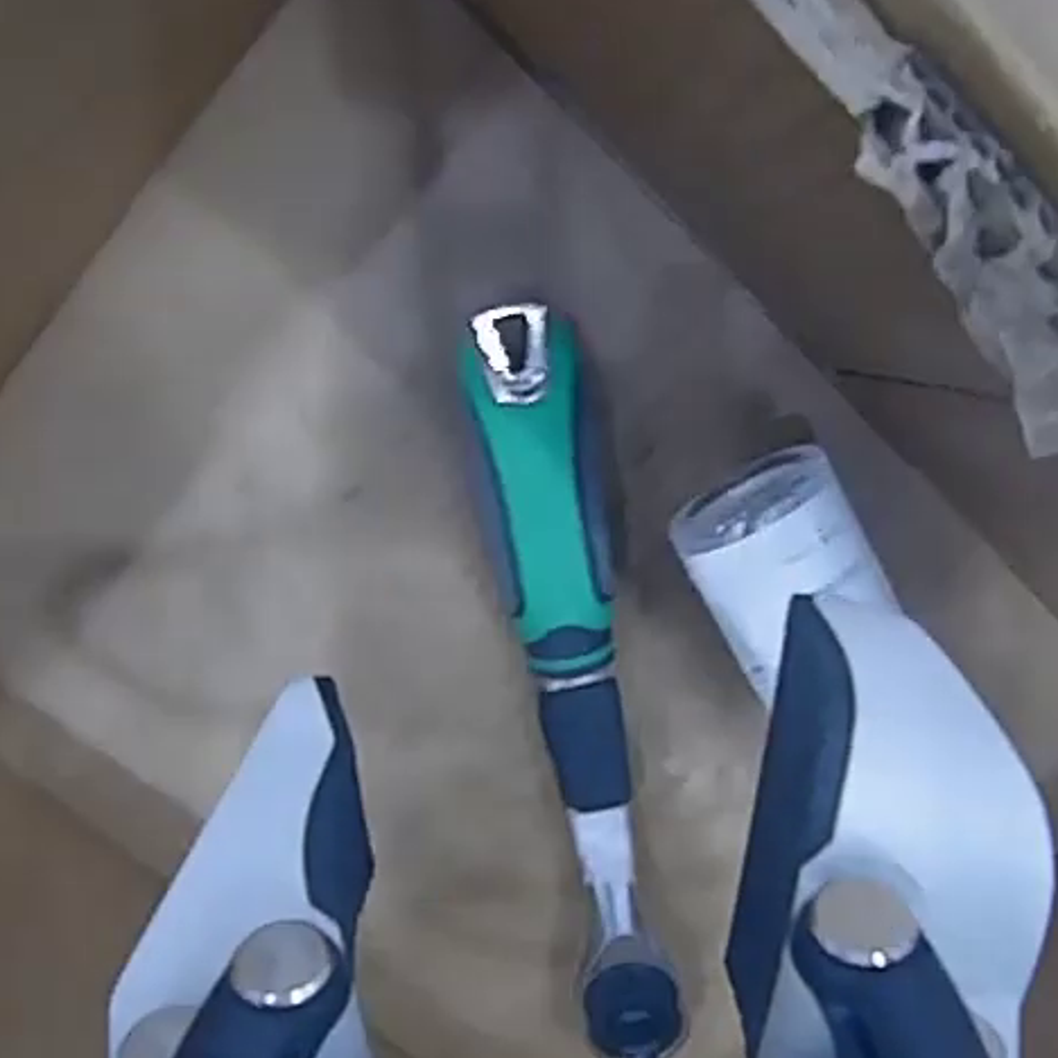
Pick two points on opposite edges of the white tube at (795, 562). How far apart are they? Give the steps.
Real span ≈ 3.7 cm
Edges: (708, 614), (860, 524)
Span in pixels = √((860 − 708)² + (614 − 524)²) = 177 px
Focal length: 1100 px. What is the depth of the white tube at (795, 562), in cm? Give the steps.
Distance from the camera = focal length × real span ÷ span in pixels = 1100 × 3.7 ÷ 177 = 23.0 cm
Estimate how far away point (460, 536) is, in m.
0.271
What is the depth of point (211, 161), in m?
0.242
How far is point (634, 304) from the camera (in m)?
0.256
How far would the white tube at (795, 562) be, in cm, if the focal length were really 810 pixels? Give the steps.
Distance from the camera = focal length × real span ÷ span in pixels = 810 × 3.7 ÷ 177 = 16.9 cm
